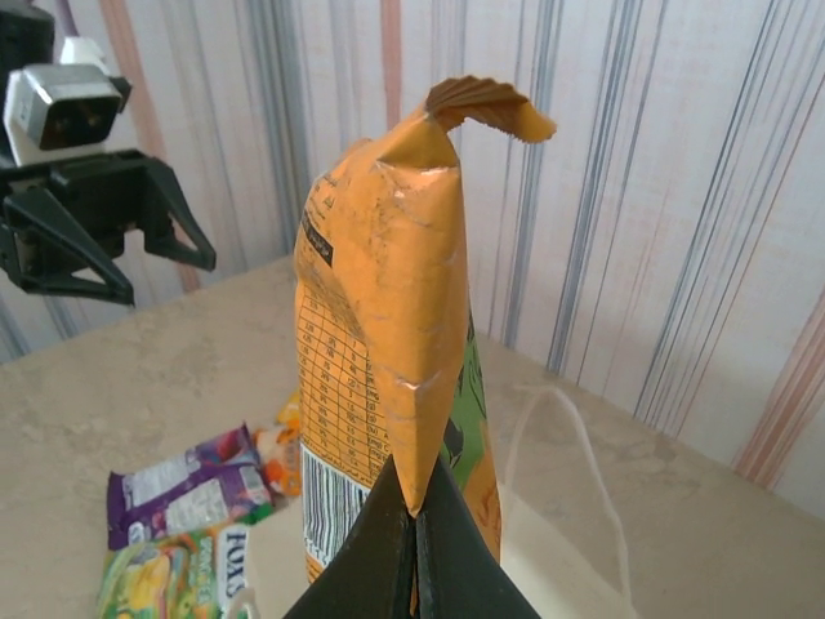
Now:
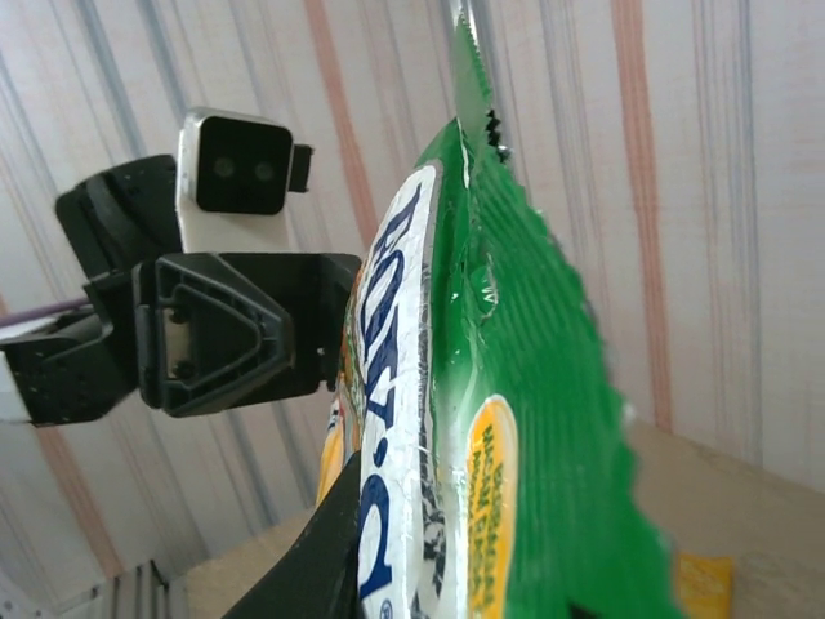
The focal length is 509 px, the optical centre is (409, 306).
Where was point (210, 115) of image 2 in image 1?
moved
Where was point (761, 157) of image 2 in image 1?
[468, 62]
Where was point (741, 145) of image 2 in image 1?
[457, 47]
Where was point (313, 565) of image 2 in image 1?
on the gripper
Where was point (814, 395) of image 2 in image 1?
[482, 259]
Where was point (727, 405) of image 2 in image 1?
hidden
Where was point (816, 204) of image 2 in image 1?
hidden
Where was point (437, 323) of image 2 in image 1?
moved
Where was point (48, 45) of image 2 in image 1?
out of view
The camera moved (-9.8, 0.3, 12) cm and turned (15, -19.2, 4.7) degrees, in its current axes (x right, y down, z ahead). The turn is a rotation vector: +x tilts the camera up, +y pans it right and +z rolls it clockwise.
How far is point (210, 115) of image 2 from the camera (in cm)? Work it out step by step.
In image 1: it moved, so can't triangulate
Depth: about 20.6 cm
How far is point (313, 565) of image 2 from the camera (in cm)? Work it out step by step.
In image 1: it moves with the camera, so can't triangulate
Depth: about 6.3 cm
